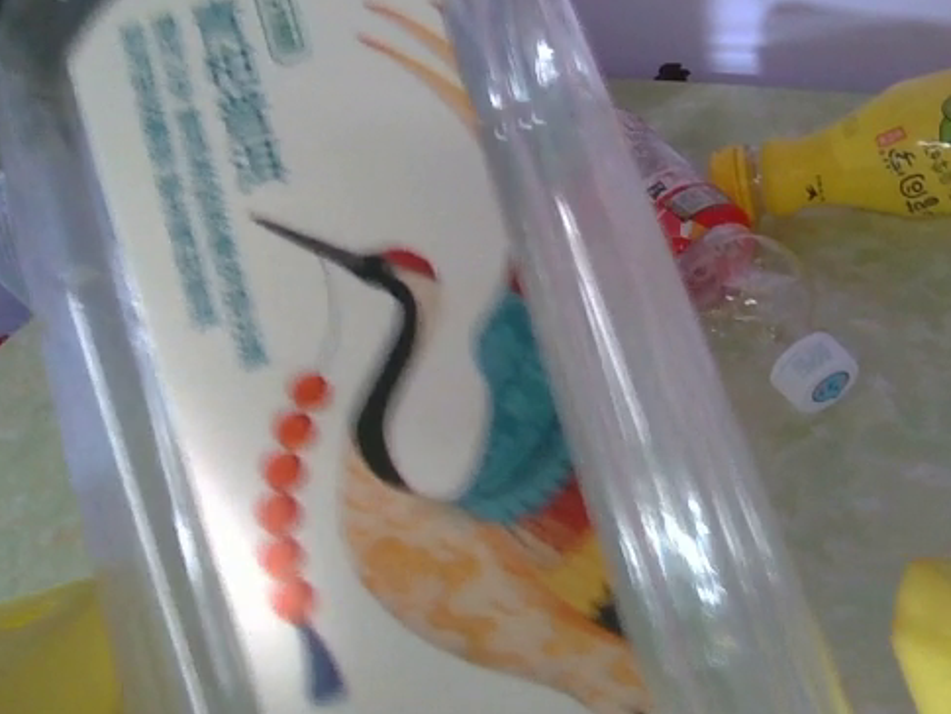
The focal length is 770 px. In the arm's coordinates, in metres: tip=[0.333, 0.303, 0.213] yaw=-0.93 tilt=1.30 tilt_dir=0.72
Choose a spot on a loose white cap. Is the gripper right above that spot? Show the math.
Loose white cap: pixel (816, 371)
Where the gripper would land: below the image
Gap right in the image ≈ 0.079 m
Gap up in the image ≈ 0.163 m
Image right, in the arm's axes = (cos(yaw), sin(yaw)) = (cos(-0.93), sin(-0.93)) = (0.598, -0.802)
Image up, in the arm's axes = (-sin(yaw), cos(yaw)) = (0.802, 0.598)
Move = gap right · image right + gap up · image up = 0.079 · (0.598, -0.802) + 0.163 · (0.802, 0.598) = (0.178, 0.034) m
Goal = tip + move = (0.333, 0.303) + (0.178, 0.034) = (0.511, 0.337) m
Distance to move = √(0.178² + 0.034²) = 0.181 m
Lined up (within 0.02 m)? 0.181 ≥ 0.02, so no
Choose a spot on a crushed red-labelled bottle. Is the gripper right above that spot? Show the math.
Crushed red-labelled bottle: pixel (687, 218)
Where the gripper would land: below the image
Gap right in the image ≈ 0.046 m
Gap up in the image ≈ 0.243 m
Image right, in the arm's axes = (cos(yaw), sin(yaw)) = (cos(-0.93), sin(-0.93)) = (0.598, -0.802)
Image up, in the arm's axes = (-sin(yaw), cos(yaw)) = (0.802, 0.598)
Move = gap right · image right + gap up · image up = 0.046 · (0.598, -0.802) + 0.243 · (0.802, 0.598) = (0.222, 0.108) m
Goal = tip + move = (0.333, 0.303) + (0.222, 0.108) = (0.555, 0.411) m
Distance to move = √(0.222² + 0.108²) = 0.247 m
Lined up (within 0.02 m)? 0.247 ≥ 0.02, so no
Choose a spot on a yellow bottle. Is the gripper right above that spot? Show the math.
Yellow bottle: pixel (942, 159)
Where the gripper would land: below the image
Gap right in the image ≈ 0.162 m
Gap up in the image ≈ 0.254 m
Image right, in the arm's axes = (cos(yaw), sin(yaw)) = (cos(-0.93), sin(-0.93)) = (0.598, -0.802)
Image up, in the arm's axes = (-sin(yaw), cos(yaw)) = (0.802, 0.598)
Move = gap right · image right + gap up · image up = 0.162 · (0.598, -0.802) + 0.254 · (0.802, 0.598) = (0.301, 0.022) m
Goal = tip + move = (0.333, 0.303) + (0.301, 0.022) = (0.634, 0.325) m
Distance to move = √(0.301² + 0.022²) = 0.302 m
Lined up (within 0.02 m)? 0.302 ≥ 0.02, so no
